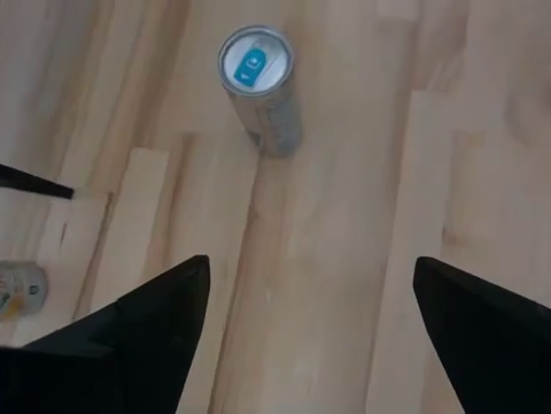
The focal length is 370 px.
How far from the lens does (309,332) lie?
0.342 m

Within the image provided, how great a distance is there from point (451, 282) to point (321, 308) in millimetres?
270

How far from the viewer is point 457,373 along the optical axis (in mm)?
85

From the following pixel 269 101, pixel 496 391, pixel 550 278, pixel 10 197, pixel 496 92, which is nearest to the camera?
pixel 496 391

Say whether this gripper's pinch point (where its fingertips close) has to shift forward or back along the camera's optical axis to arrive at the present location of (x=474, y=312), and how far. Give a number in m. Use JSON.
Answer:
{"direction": "back", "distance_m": 0.031}

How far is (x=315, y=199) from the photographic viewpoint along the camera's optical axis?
0.363 m

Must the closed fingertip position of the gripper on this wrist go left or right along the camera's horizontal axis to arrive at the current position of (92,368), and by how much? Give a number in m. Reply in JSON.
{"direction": "left", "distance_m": 0.037}

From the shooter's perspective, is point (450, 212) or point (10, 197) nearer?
point (450, 212)

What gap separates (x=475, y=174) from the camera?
353 millimetres

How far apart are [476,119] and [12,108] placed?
493 mm

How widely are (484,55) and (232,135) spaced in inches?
10.61

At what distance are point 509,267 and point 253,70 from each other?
28.7 cm

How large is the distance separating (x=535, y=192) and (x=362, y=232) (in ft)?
0.552

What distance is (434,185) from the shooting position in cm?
35.5

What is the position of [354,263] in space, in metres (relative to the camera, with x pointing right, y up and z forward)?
(0.074, -0.054, 0.349)

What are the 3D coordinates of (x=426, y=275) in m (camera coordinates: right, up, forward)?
(0.041, -0.018, 0.099)

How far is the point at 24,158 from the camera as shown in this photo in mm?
400

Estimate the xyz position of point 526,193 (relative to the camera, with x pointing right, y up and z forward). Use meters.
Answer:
(0.238, 0.013, 0.346)

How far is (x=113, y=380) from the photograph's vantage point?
0.057 metres

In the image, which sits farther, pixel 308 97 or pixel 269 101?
pixel 308 97

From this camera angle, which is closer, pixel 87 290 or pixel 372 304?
pixel 372 304

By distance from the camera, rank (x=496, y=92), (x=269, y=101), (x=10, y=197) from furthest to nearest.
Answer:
(x=10, y=197), (x=496, y=92), (x=269, y=101)

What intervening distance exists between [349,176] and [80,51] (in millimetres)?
328

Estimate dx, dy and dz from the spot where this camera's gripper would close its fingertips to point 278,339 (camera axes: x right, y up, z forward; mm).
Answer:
(-9, -103, 235)

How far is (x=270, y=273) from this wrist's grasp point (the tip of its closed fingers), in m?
0.250

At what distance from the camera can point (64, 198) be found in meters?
0.383

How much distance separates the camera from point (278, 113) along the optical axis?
10.66 inches
